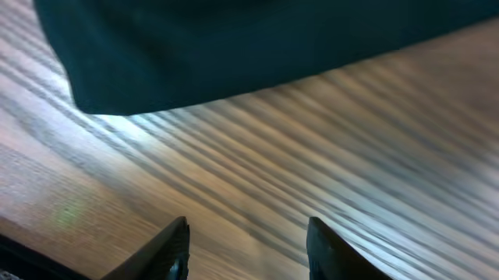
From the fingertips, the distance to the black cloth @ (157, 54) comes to 0.086 metres.
